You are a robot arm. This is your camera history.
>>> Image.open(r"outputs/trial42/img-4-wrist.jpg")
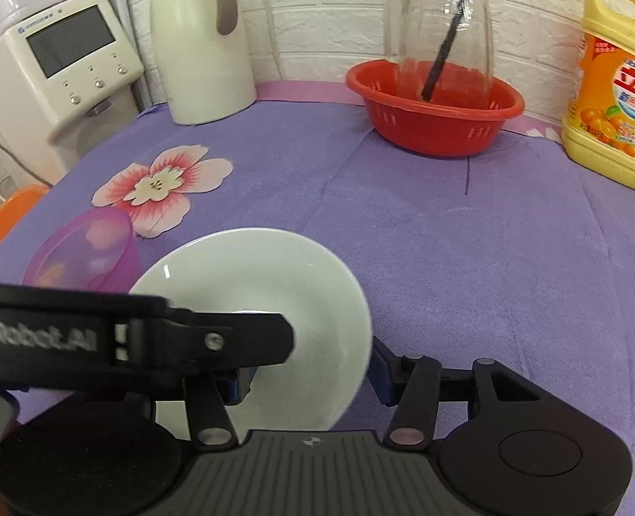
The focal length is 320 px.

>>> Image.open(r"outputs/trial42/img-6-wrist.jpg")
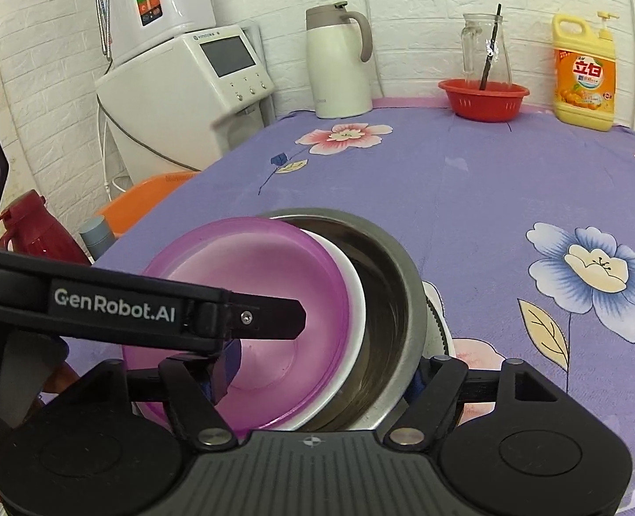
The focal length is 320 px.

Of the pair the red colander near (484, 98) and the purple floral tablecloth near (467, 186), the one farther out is the red colander.
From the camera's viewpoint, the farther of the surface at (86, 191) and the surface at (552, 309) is the surface at (86, 191).
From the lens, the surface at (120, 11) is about 527 millimeters away.
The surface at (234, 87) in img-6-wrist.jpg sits 635 millimeters from the camera.
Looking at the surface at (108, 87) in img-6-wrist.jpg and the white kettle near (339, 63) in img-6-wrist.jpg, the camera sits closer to the white kettle near (339, 63) in img-6-wrist.jpg.
